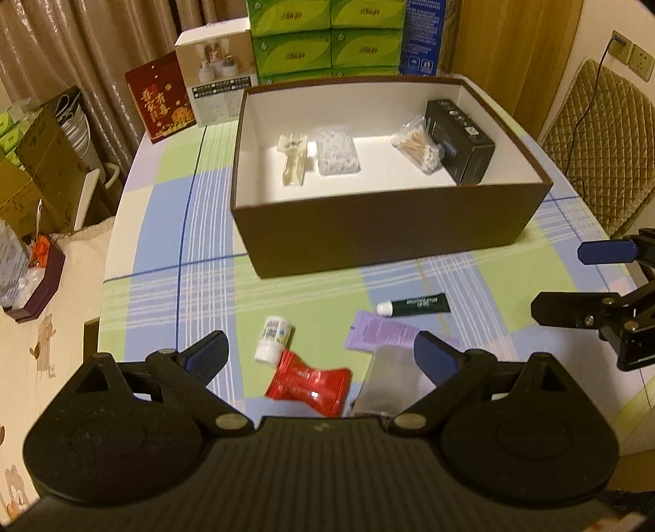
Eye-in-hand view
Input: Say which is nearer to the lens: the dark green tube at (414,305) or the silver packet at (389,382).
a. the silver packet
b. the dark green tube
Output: a
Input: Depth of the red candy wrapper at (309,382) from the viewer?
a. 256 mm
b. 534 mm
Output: a
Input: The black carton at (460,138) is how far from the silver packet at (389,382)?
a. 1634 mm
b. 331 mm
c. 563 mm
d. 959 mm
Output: b
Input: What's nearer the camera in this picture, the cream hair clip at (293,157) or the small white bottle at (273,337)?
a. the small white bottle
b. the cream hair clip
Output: a
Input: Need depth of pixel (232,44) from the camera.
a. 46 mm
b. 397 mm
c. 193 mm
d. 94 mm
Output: b
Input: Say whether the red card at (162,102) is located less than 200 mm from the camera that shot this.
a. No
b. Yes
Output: a
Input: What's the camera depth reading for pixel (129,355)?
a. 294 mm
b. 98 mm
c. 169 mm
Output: a
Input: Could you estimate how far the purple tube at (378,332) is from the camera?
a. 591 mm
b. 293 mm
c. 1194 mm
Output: b
